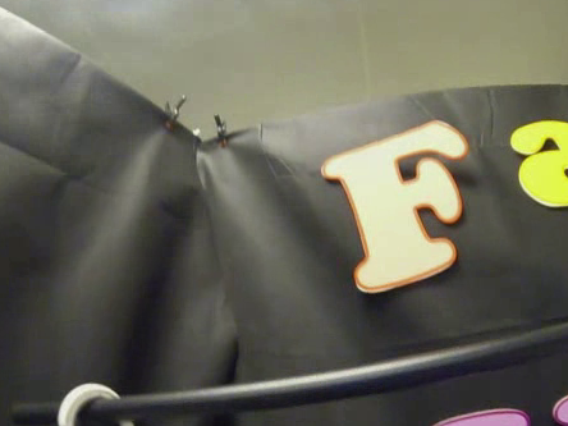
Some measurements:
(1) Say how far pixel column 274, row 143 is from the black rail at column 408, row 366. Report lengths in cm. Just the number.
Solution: 75.2
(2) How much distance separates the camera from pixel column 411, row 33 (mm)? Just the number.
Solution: 1591
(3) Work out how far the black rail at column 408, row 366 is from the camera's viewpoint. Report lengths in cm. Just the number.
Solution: 18.2
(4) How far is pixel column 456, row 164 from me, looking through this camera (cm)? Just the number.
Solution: 69.6
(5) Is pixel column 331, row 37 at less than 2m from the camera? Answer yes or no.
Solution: yes
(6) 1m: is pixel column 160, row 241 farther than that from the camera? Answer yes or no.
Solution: no
